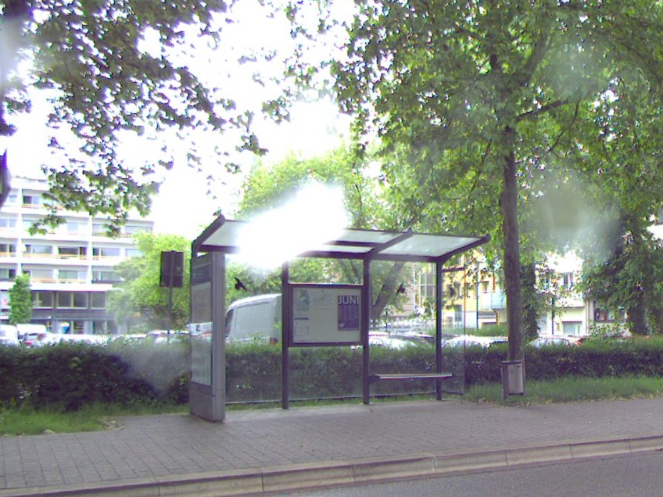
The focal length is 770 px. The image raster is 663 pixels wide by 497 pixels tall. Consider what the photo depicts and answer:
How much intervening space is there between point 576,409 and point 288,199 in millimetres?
31695

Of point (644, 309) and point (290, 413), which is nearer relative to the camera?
point (290, 413)

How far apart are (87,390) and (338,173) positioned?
94.0ft

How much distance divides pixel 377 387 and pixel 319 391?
1312 mm

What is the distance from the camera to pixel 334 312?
44.0 ft

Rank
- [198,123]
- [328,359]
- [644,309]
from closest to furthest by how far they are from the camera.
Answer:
[198,123] → [328,359] → [644,309]

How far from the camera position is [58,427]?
10260mm

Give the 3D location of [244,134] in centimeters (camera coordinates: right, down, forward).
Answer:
(-153, -197, 1447)

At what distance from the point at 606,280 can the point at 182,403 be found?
17.7 metres

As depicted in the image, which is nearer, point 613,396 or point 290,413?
point 290,413

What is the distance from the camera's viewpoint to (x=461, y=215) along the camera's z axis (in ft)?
54.8

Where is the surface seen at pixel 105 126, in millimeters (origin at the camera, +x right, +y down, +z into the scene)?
(-4106, -2144, 15108)

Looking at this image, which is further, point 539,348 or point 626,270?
point 626,270

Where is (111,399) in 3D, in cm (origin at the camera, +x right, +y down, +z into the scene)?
(-348, 235, 1279)

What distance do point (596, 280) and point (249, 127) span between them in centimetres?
1534

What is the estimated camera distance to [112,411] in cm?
1188

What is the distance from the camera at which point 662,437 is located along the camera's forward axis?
9883 millimetres

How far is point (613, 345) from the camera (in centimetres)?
1813

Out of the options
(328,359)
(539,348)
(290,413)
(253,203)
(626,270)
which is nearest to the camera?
(290,413)

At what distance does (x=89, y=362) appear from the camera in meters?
13.4

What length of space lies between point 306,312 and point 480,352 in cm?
535

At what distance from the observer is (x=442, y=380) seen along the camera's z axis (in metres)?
16.3

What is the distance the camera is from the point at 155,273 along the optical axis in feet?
48.6
